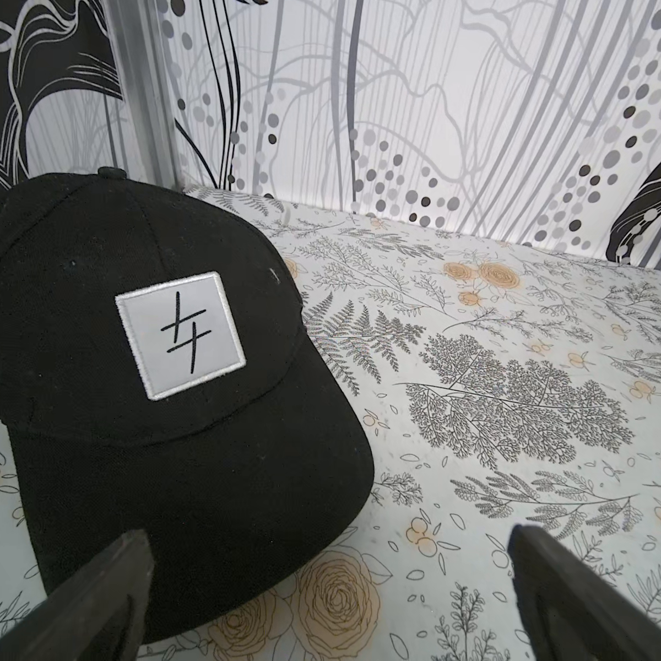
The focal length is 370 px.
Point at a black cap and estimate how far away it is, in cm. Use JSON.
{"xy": [178, 418], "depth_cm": 18.0}
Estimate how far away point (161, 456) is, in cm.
17.6
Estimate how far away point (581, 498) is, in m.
0.213
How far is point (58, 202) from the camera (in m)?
0.185
